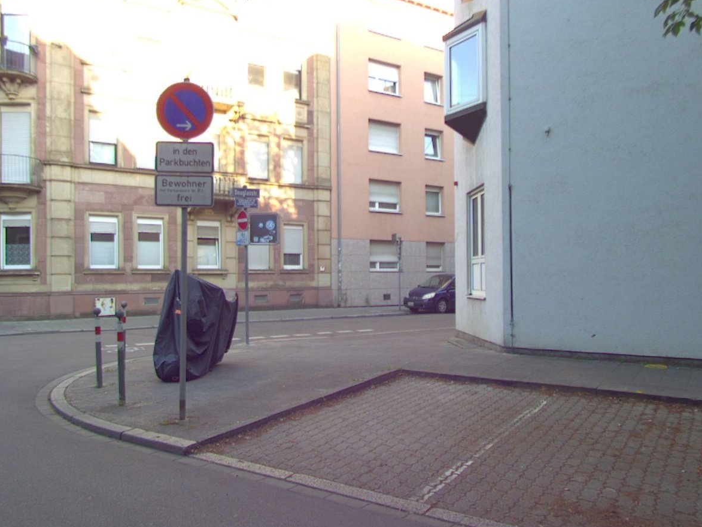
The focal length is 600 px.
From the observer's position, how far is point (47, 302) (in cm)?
1910

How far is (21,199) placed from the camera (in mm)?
18785

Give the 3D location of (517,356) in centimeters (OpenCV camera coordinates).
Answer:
(270, 146, 992)

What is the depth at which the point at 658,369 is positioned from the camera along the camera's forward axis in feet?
28.6

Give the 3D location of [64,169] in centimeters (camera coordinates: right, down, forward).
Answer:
(-966, -308, 1948)

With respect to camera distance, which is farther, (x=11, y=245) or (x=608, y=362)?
(x=11, y=245)

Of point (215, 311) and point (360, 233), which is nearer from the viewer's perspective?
point (215, 311)

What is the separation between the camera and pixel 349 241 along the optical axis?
26720mm

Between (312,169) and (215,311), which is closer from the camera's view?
(215,311)

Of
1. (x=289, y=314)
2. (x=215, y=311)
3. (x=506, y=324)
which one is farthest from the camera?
(x=289, y=314)

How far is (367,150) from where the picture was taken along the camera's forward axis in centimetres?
2748

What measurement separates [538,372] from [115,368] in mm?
6590

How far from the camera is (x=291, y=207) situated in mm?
25004

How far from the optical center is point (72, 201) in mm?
19729

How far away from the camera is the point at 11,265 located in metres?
22.4

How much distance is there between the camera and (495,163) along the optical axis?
10709mm

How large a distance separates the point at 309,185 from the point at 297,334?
10.5 metres

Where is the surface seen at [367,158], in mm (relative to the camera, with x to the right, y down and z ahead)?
(755, -4650, 27469)

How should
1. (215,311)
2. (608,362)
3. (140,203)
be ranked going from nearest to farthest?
(215,311), (608,362), (140,203)

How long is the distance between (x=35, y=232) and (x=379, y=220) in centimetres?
1466

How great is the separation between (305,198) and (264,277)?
3838 millimetres

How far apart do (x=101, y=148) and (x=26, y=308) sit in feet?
19.6

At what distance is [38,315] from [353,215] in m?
13.6
